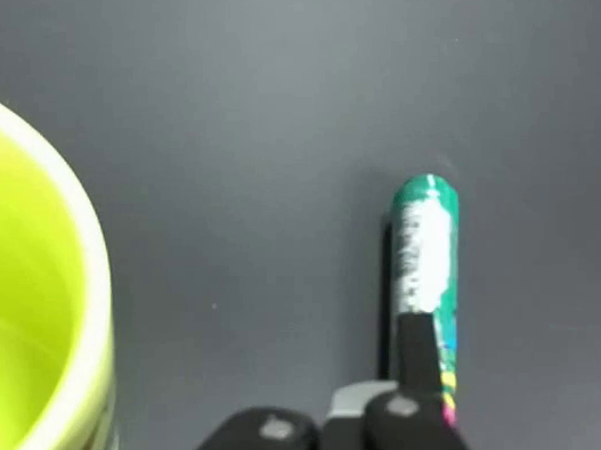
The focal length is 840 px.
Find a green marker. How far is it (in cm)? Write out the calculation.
Position in the image: (423, 205)
Edge pixels: (391, 298), (456, 298)
Apparent size = 456 - 391 = 65 px
True size ≈ 1.8 cm
Depth = focal length * true size / apparent size = 840 * 1.8 / 65 = 23.3 cm
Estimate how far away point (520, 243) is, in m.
0.27
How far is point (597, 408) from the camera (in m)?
0.25
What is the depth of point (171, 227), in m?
0.24
